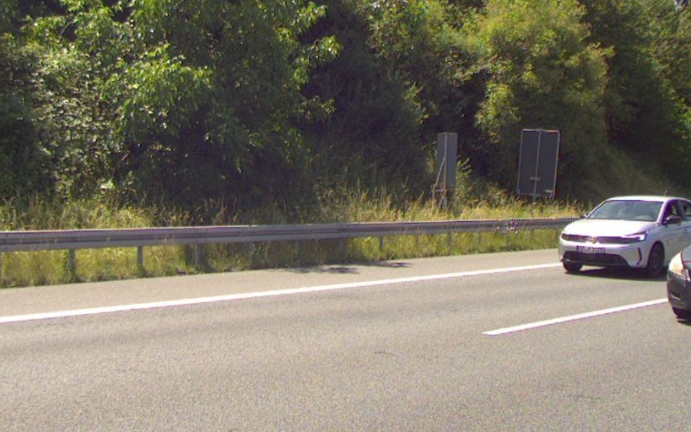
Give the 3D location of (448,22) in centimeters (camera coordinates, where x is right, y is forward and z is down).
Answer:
(386, 3249, -711)

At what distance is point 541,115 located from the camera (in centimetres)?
3072

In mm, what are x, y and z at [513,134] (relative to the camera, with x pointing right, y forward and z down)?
(5849, 30553, -2788)

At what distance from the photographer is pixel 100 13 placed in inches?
812

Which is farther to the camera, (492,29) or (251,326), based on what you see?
(492,29)

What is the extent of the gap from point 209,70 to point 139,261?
4821 millimetres

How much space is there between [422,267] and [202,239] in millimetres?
4271

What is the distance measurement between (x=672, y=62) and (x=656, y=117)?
838 cm

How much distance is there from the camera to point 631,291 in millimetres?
13158

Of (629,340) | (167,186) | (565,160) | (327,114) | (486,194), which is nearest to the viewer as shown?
(629,340)

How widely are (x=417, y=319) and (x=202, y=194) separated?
11.7m

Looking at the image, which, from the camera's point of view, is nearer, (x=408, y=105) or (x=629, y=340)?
(x=629, y=340)

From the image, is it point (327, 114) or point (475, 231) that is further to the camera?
point (327, 114)

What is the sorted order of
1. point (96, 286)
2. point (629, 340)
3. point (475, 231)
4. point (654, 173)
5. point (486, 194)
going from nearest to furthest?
point (629, 340)
point (96, 286)
point (475, 231)
point (486, 194)
point (654, 173)

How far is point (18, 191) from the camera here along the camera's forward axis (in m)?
15.6

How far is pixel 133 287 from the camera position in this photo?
479 inches

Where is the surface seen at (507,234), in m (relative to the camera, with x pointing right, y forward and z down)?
(4.28, 23.31, 0.49)

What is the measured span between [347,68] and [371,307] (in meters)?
18.1

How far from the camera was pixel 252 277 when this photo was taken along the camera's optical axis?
1406 centimetres

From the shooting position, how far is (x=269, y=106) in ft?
67.2

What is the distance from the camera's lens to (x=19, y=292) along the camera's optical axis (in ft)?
37.5

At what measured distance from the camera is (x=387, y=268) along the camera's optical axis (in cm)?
1602

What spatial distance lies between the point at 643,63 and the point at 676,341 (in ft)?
119
